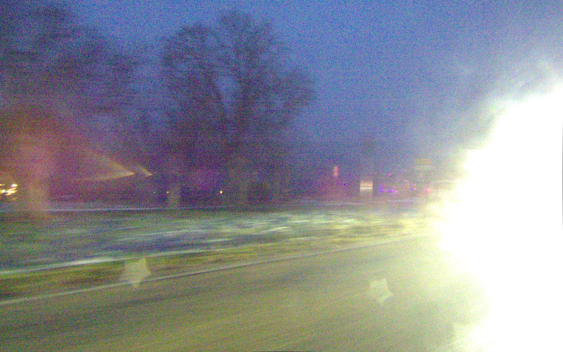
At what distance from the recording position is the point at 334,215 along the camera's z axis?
1106cm

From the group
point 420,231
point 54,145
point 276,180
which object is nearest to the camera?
point 420,231

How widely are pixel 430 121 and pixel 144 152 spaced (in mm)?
23017

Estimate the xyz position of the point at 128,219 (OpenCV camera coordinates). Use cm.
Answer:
(-502, 129, 935)

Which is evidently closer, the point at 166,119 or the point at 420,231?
the point at 420,231

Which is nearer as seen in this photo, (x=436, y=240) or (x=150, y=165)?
(x=436, y=240)

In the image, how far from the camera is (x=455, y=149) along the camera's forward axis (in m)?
14.0

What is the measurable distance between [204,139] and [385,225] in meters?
8.84

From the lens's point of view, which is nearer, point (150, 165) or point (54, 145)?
point (54, 145)

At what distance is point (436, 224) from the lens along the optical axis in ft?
29.5

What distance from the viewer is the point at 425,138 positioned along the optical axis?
582 inches

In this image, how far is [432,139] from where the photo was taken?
47.6 ft

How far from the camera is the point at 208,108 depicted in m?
11.7

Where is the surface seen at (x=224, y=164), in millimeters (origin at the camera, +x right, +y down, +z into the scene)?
(-4867, -1090, 23658)

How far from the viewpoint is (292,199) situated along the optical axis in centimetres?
2166

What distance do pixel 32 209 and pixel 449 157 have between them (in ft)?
57.3

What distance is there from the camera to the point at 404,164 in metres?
15.3

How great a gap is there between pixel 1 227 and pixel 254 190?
52.6 ft

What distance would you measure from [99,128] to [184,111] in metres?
4.12

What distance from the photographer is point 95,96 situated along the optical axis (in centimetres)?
1117

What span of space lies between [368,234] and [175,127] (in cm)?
888

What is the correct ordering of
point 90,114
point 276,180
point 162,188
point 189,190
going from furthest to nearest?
1. point 189,190
2. point 276,180
3. point 162,188
4. point 90,114

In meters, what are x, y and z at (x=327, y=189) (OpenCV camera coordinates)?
(5.29, 1.30, 34.42)
